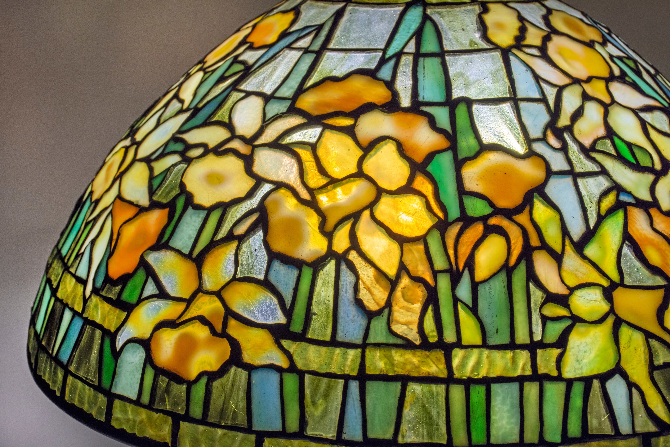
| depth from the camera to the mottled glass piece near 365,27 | 66.7 centimeters |
